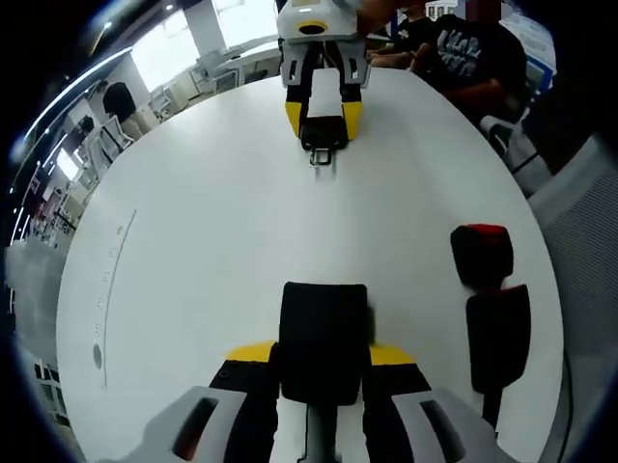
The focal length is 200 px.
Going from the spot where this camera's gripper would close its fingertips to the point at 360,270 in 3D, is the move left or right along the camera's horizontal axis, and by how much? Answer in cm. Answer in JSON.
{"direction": "right", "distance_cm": 2.8}

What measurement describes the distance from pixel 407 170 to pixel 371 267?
0.370ft

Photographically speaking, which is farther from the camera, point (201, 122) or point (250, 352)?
point (201, 122)

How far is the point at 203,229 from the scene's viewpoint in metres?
0.186

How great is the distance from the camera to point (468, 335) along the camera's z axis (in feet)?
0.354

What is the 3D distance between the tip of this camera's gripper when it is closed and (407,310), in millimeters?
62

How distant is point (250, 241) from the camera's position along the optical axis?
0.171m

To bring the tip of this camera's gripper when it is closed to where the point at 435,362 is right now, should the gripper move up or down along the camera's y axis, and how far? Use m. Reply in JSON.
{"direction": "down", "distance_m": 0.024}

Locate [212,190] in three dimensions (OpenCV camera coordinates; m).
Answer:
(-0.121, -0.062, 0.210)

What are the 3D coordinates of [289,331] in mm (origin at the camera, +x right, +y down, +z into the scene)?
(-15, 47, 102)

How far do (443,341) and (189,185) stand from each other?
1.042 feet

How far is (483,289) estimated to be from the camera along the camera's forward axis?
0.116m

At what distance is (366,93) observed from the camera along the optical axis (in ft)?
0.913

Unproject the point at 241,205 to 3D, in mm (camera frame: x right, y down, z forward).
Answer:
(-74, -38, 191)

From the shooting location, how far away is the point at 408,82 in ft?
0.992

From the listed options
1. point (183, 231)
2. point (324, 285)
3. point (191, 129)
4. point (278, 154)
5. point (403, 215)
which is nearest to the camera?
point (324, 285)

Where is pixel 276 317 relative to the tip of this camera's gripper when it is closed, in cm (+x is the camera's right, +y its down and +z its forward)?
(-3.3, -0.5, 2.4)

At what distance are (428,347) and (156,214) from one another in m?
0.331

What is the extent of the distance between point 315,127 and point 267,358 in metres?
0.213

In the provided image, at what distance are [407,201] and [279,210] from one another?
0.116 meters

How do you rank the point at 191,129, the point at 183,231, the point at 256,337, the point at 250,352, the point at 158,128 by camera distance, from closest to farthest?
1. the point at 250,352
2. the point at 256,337
3. the point at 183,231
4. the point at 191,129
5. the point at 158,128

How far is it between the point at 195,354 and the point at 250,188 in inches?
6.65

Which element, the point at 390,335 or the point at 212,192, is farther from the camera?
the point at 212,192

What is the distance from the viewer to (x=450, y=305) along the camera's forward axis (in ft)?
0.406

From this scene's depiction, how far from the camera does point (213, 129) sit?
0.954 feet

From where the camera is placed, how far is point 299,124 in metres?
0.210

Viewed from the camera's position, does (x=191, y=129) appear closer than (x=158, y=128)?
Yes
